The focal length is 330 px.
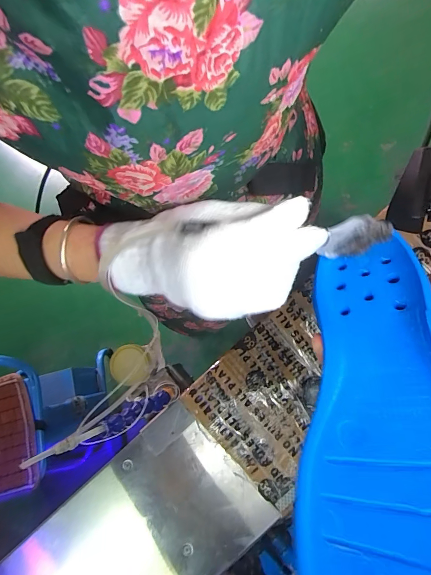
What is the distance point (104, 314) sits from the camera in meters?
1.525

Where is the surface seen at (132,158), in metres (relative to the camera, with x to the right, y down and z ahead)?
(-0.047, -0.072, 0.186)

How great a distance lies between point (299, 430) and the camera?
0.526 m

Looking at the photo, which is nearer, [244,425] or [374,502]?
[374,502]

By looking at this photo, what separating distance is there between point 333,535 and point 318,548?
0.035 feet

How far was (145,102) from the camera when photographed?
15.3cm

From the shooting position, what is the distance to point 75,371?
3.781 ft

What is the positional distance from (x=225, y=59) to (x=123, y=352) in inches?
21.51

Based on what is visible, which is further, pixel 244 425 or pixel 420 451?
pixel 244 425

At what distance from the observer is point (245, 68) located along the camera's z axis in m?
0.162

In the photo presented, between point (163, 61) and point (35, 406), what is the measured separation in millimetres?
959

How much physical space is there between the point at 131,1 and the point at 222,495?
603 millimetres

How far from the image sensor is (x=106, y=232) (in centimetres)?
26.1

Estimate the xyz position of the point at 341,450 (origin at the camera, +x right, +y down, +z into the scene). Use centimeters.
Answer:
(7.9, 10.2, 20.9)

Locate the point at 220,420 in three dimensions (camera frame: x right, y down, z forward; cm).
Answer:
(0.8, 21.7, 54.5)

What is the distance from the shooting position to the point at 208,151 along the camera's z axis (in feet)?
0.666

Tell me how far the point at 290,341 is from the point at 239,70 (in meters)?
0.456

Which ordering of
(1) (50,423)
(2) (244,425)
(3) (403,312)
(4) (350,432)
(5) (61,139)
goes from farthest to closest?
(1) (50,423) > (2) (244,425) > (3) (403,312) > (4) (350,432) > (5) (61,139)

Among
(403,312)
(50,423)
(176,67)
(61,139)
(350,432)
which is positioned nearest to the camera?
(176,67)

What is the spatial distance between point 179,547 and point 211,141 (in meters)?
0.588

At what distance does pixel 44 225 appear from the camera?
0.286 m

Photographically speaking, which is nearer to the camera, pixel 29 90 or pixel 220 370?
pixel 29 90

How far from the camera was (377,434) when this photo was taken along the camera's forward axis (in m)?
0.206
